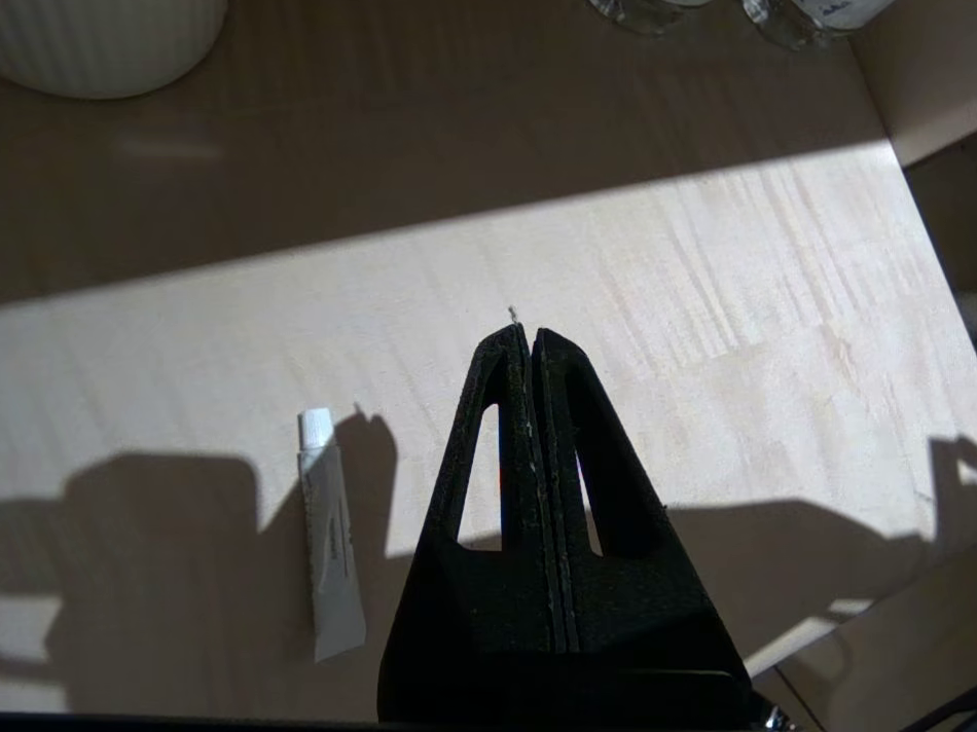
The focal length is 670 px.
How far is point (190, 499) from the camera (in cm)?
19.9
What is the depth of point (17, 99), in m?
0.203
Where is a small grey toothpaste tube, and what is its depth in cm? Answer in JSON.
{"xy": [338, 610], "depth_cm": 20.2}
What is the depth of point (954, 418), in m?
0.315
